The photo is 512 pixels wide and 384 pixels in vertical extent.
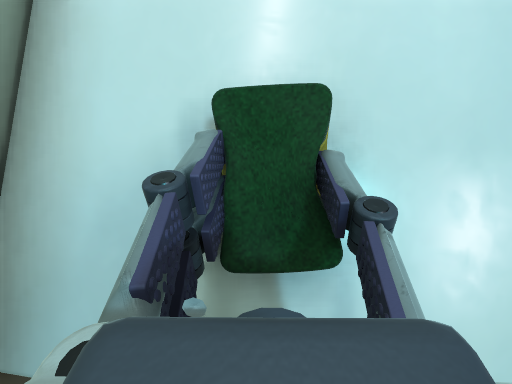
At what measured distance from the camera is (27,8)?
0.662 ft

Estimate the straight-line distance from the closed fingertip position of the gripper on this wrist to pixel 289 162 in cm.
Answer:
1.6

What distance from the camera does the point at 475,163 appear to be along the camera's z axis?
17.6cm

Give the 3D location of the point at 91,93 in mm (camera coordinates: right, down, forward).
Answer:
(-117, -70, 194)

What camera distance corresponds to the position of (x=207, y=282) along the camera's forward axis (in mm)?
182

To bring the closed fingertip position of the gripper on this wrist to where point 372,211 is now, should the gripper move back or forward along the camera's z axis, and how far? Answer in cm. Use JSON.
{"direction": "back", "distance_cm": 3.9}

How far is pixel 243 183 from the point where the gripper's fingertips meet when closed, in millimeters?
14

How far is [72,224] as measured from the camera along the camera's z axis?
18.9 cm

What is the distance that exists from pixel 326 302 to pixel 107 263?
0.489 feet

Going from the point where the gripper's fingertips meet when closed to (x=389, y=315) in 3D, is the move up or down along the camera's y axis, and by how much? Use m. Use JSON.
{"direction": "down", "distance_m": 0.032}

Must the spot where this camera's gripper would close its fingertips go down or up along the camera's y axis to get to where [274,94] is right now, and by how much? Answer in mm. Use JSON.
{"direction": "up", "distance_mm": 46}

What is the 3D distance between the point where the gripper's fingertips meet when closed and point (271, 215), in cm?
1.7

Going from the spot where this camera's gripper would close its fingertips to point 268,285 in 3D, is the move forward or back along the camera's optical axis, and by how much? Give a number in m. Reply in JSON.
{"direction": "forward", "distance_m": 0.047}

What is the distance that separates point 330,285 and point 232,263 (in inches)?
3.03

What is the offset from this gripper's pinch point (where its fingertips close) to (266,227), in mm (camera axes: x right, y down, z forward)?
(-2, 22, 5)

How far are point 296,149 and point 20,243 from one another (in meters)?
0.201

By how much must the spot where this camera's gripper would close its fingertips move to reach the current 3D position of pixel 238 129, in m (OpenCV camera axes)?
(-0.016, -0.028, 0.007)

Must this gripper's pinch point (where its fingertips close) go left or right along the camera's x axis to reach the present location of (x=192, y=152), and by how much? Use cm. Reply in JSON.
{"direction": "left", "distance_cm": 3.4}

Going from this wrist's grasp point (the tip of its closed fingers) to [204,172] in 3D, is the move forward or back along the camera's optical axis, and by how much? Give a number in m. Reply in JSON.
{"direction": "back", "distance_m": 0.028}

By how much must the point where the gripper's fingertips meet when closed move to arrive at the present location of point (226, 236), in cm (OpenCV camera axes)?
(-2.2, 2.6, 0.3)
